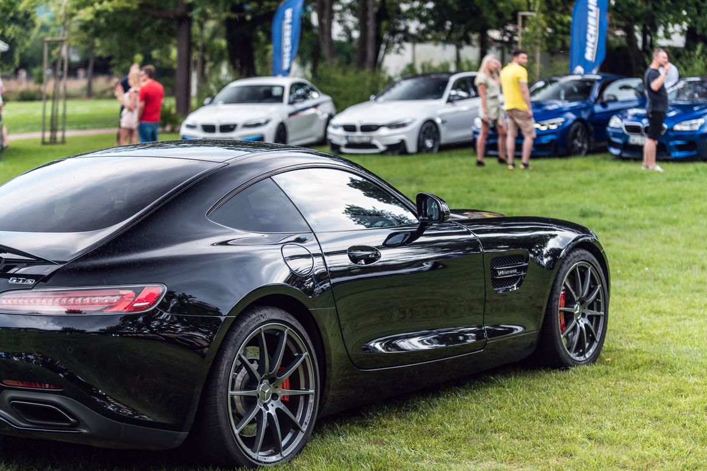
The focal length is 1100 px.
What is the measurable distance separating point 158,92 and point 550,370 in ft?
38.7

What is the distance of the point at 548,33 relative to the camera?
3187 centimetres

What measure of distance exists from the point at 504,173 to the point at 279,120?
591 cm

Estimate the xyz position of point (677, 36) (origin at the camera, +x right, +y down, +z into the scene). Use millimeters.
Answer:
(11137, -6836, 37771)

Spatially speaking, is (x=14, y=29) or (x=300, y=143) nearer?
(x=300, y=143)

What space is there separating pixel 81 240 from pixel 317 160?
1443mm

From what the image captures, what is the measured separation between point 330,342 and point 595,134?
15739 mm

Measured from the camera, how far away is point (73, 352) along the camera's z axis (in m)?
4.03

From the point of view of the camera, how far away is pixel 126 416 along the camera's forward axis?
4.16 metres

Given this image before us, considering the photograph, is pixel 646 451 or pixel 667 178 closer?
pixel 646 451

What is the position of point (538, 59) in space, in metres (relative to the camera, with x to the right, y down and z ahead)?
(4.32, -4.11, 25.63)

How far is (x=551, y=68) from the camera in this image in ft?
89.4

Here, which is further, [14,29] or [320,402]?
[14,29]

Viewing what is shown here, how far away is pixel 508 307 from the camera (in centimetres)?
597

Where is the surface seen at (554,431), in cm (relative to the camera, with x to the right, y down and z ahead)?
(94, 92, 515)

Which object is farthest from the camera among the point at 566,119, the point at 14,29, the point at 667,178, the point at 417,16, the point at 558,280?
the point at 417,16

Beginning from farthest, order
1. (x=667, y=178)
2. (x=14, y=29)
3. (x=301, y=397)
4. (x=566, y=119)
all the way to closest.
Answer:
(x=14, y=29), (x=566, y=119), (x=667, y=178), (x=301, y=397)

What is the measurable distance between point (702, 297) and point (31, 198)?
216 inches

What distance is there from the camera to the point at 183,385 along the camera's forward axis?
4248 millimetres

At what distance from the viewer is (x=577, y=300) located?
654 cm

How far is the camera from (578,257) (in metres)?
6.49

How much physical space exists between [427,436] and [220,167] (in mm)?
1566

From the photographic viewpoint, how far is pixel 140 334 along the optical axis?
4.11 meters
